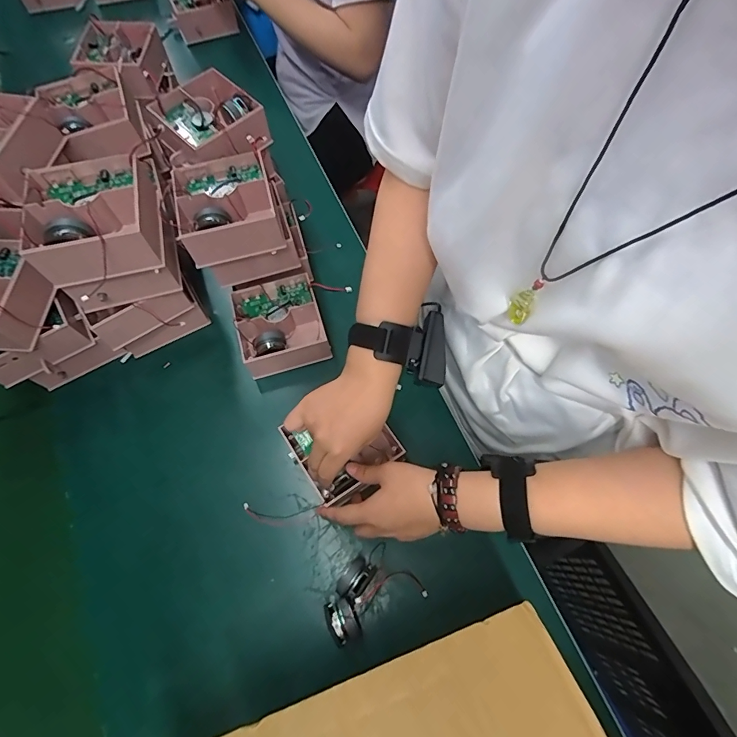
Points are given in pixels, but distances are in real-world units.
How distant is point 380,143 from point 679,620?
140.9 cm

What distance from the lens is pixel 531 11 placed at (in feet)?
0.650

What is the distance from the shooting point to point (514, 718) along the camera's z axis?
27.0cm

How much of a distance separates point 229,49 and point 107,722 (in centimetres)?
98.4

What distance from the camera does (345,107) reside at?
0.865 metres

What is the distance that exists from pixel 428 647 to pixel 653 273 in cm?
27.7

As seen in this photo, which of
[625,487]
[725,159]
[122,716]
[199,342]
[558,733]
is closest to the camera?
[725,159]

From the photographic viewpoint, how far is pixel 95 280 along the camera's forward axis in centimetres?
40.8

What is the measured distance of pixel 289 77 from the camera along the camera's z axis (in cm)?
86.0

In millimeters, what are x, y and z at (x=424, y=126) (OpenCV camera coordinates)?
(40, -173, 307)

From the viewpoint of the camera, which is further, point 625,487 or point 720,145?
point 625,487

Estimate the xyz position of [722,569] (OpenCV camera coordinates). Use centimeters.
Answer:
(22.1, 12.6, 26.8)

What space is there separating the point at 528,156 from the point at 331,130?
2.533 feet

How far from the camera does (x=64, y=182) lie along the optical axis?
1.344 feet

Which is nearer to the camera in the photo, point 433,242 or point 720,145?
point 720,145

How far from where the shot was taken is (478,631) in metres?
0.306

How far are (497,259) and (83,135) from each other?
492 mm

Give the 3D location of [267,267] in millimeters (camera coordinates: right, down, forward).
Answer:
(-124, -124, 525)

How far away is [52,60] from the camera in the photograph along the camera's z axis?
772mm

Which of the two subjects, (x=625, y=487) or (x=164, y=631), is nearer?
(x=625, y=487)

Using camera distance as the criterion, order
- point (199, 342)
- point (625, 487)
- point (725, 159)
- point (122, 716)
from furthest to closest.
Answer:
1. point (199, 342)
2. point (122, 716)
3. point (625, 487)
4. point (725, 159)

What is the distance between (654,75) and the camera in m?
0.172

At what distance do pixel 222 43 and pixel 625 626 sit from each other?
4.242 feet
